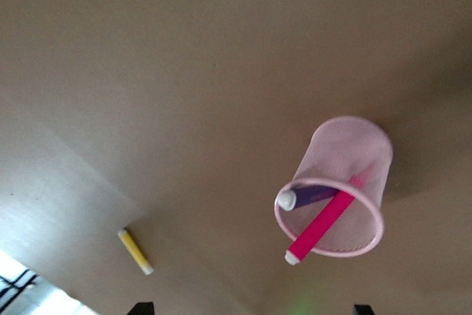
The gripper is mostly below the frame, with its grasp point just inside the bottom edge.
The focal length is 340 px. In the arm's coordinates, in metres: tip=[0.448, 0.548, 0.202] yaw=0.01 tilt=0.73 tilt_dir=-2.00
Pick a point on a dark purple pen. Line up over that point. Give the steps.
Dark purple pen: at (306, 196)
Spot straight below the gripper: (345, 107)
Offset right in the picture ≈ -0.004 m
Offset up in the picture ≈ -0.016 m
Picture right, in the arm's axes = (cos(yaw), sin(yaw)) = (cos(0.01), sin(0.01)) = (1.000, 0.010)
Picture up, in the arm's axes = (-sin(yaw), cos(yaw)) = (-0.010, 1.000)
Move = offset right × picture right + offset up × picture up = -0.004 × (1.000, 0.010) + (-0.016) × (-0.010, 1.000) = (-0.004, -0.016) m
Goal = tip + move = (0.448, 0.548) + (-0.004, -0.016) = (0.444, 0.532) m
Distance to move = √((-0.004)² + (-0.016)²) = 0.016 m
Lined up before the move (within 0.02 m)? 0.016 < 0.02, so yes
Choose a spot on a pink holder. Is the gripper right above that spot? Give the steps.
Pink holder: at (348, 150)
Spot straight below the gripper: (345, 107)
Offset right in the picture ≈ 0.013 m
Offset up in the picture ≈ -0.017 m
Picture right, in the arm's axes = (cos(yaw), sin(yaw)) = (cos(0.01), sin(0.01)) = (1.000, 0.010)
Picture up, in the arm's axes = (-sin(yaw), cos(yaw)) = (-0.010, 1.000)
Move = offset right × picture right + offset up × picture up = 0.013 × (1.000, 0.010) + (-0.017) × (-0.010, 1.000) = (0.013, -0.017) m
Goal = tip + move = (0.448, 0.548) + (0.013, -0.017) = (0.461, 0.531) m
Distance to move = √(0.013² + (-0.017)²) = 0.021 m
Lined up (within 0.02 m)? 0.021 ≥ 0.02, so no
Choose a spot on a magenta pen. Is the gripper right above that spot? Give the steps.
Magenta pen: at (324, 224)
Spot straight below the gripper: (345, 107)
Offset right in the picture ≈ 0.012 m (measured parallel to the ground, though from here the point appears left of the landing spot)
Offset up in the picture ≈ -0.039 m
Picture right, in the arm's axes = (cos(yaw), sin(yaw)) = (cos(0.01), sin(0.01)) = (1.000, 0.010)
Picture up, in the arm's axes = (-sin(yaw), cos(yaw)) = (-0.010, 1.000)
Move = offset right × picture right + offset up × picture up = 0.012 × (1.000, 0.010) + (-0.039) × (-0.010, 1.000) = (0.012, -0.039) m
Goal = tip + move = (0.448, 0.548) + (0.012, -0.039) = (0.460, 0.509) m
Distance to move = √(0.012² + (-0.039)²) = 0.041 m
Lined up (within 0.02 m)? 0.041 ≥ 0.02, so no
